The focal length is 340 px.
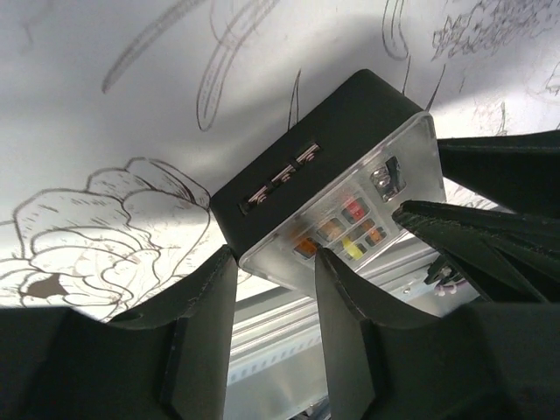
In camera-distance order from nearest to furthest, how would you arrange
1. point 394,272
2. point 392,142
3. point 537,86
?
point 392,142
point 537,86
point 394,272

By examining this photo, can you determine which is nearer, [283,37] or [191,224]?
[283,37]

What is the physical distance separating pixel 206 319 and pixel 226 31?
0.08 m

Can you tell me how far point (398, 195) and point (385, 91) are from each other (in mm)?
45

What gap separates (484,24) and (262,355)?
11.89 inches

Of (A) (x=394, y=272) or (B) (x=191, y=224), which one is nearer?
(B) (x=191, y=224)

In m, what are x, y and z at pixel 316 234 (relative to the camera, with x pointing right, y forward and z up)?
(0.015, 0.140, -0.009)

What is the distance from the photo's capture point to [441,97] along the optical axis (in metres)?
0.17

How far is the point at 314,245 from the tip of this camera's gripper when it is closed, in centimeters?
2.1

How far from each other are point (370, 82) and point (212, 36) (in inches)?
2.45

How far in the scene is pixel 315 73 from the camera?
125mm

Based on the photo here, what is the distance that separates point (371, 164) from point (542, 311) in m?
0.09

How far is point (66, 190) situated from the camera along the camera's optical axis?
111mm

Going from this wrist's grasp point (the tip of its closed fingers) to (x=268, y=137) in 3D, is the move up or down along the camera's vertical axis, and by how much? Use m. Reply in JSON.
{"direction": "up", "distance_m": 0.047}

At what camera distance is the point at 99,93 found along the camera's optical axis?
0.10 metres

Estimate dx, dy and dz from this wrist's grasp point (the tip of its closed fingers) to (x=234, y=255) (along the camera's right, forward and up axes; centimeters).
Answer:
(-1.1, -1.8, 0.1)

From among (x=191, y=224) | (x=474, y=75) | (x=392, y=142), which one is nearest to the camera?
(x=392, y=142)

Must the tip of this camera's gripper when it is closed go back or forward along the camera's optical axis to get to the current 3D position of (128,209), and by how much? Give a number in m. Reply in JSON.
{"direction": "back", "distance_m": 0.021}

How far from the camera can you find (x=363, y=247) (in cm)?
16.6

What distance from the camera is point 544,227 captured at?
117 mm

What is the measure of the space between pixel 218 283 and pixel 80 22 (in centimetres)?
7.5

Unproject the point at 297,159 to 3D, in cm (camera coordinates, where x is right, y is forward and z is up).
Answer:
(0.6, 13.3, 2.0)

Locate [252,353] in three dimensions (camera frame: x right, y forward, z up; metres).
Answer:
(-0.025, 0.308, -0.128)

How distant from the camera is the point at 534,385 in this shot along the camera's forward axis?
3.0 cm

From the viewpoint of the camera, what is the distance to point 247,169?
142 millimetres

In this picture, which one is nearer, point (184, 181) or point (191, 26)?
point (191, 26)

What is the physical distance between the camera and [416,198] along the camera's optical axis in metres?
0.16
